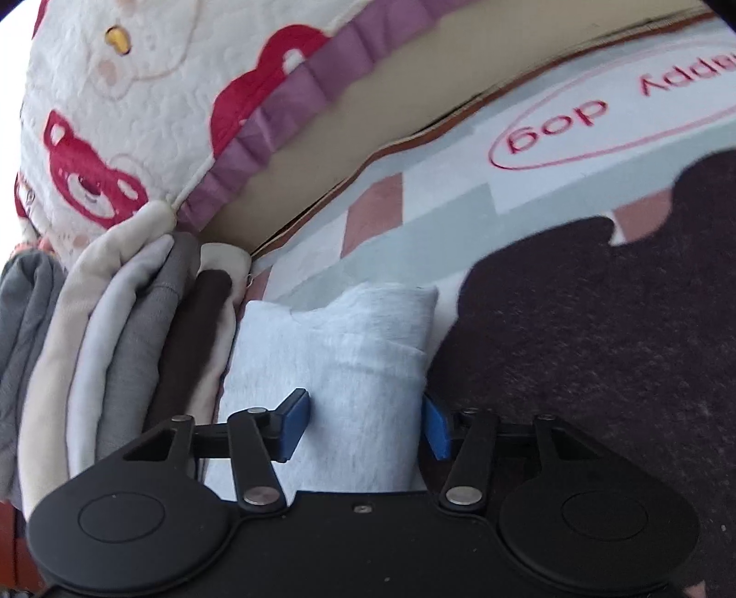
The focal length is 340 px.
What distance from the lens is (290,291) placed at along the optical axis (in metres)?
0.328

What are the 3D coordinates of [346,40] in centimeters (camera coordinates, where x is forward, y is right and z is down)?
(21.4, -1.3, -23.0)

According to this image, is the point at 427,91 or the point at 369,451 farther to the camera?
the point at 427,91

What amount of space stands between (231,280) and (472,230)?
0.311 m

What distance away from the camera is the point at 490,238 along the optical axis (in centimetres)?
17.6

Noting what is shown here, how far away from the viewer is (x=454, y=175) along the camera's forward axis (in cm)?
22.1

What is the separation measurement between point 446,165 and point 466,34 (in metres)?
0.124

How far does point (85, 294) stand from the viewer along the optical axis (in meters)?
0.244

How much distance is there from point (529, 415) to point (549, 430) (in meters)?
0.047

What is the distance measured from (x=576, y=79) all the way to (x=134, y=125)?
441 mm

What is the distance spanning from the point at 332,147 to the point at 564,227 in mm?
252

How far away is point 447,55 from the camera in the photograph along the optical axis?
218 millimetres

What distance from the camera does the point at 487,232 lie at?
17.9 cm

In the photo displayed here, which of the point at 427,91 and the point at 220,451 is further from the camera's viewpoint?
the point at 427,91

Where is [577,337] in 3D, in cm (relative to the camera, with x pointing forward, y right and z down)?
(11.7, 8.7, 0.9)

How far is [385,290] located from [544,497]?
10.5 centimetres

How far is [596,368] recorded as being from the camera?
0.348 ft

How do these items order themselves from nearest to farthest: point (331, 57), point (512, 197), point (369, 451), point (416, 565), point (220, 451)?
point (416, 565), point (220, 451), point (369, 451), point (512, 197), point (331, 57)

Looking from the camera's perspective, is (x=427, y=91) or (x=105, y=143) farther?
(x=105, y=143)

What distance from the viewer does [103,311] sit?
0.836 ft

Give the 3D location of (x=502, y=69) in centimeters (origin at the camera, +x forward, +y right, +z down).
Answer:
(21.7, 12.0, -21.3)

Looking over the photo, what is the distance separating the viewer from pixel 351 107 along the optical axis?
0.274 meters

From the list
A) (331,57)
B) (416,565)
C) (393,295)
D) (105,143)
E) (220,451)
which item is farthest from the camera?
(105,143)
